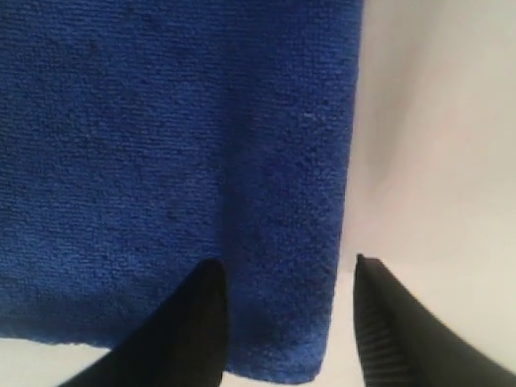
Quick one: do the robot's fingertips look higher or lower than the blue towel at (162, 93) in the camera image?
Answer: Lower.
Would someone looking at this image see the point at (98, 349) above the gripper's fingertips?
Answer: No.
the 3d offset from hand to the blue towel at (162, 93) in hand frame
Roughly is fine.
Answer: 0.03 metres to the left, then 0.04 metres up, then 0.03 metres forward.
